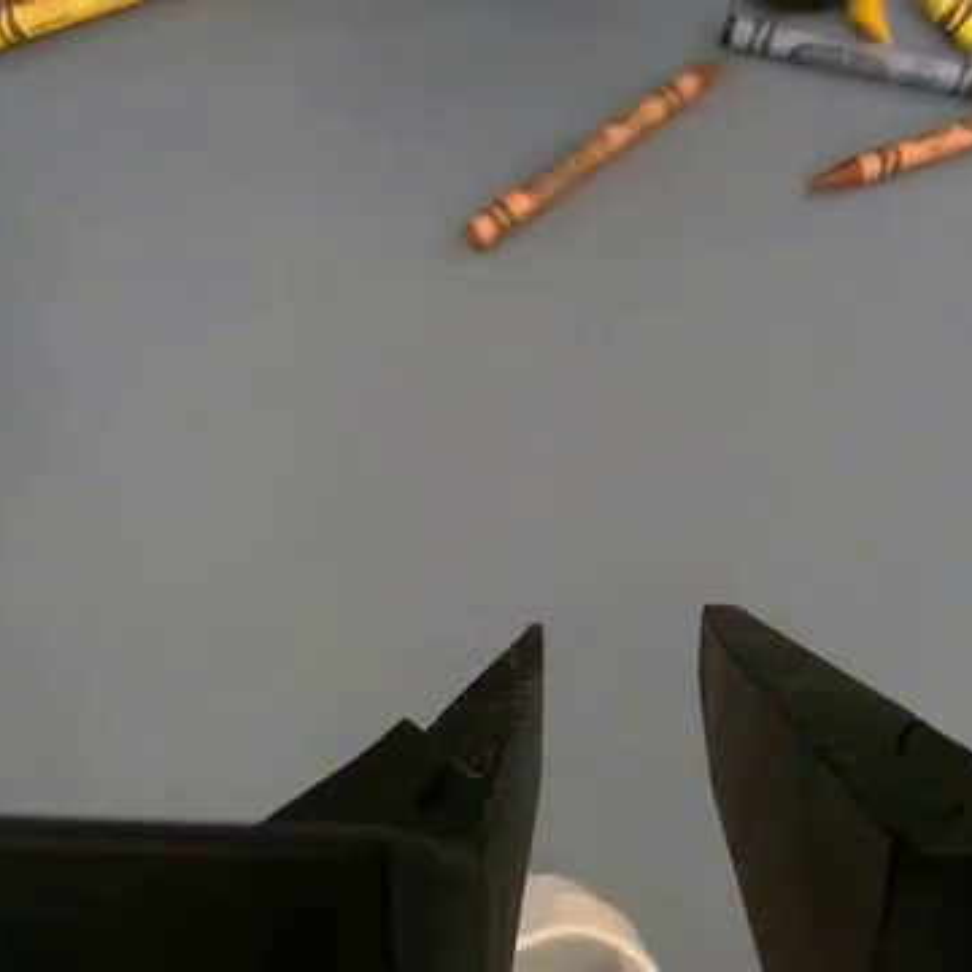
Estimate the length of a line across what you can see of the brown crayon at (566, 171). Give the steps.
Actual span ≈ 9.0 cm
Edge pixels: (468, 242), (716, 65)
Span in pixels = √((716 - 468)² + (242 - 65)²) = 305 px
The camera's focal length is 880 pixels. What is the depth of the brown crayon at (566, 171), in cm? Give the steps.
Depth = focal length × actual span / span in pixels = 880 × 9.0 / 305 = 26.0 cm
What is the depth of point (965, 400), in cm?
24.2
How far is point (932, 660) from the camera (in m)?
0.234
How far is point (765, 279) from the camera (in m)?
0.246
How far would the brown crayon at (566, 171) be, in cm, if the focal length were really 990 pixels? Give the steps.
Depth = focal length × actual span / span in pixels = 990 × 9.0 / 305 = 29.2 cm
